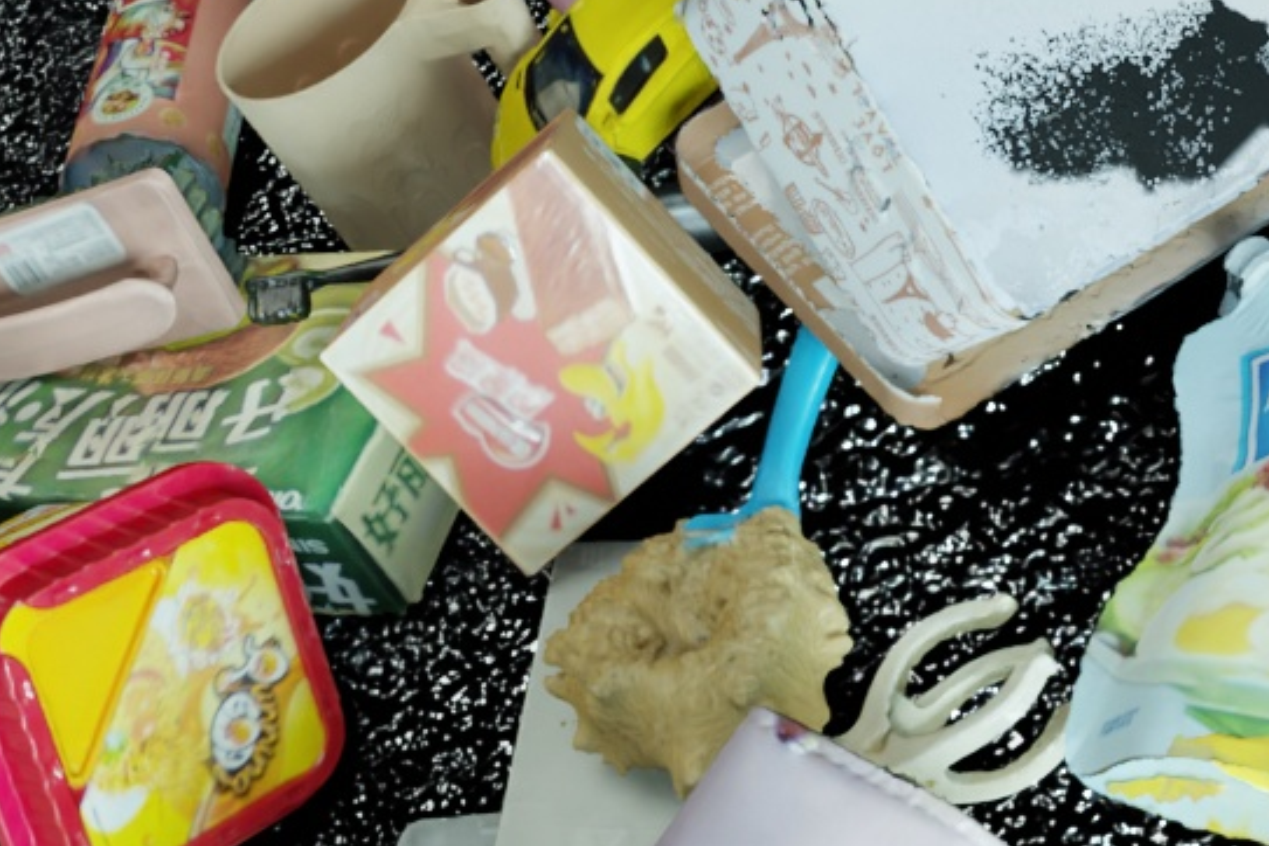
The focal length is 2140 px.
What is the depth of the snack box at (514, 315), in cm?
65.1
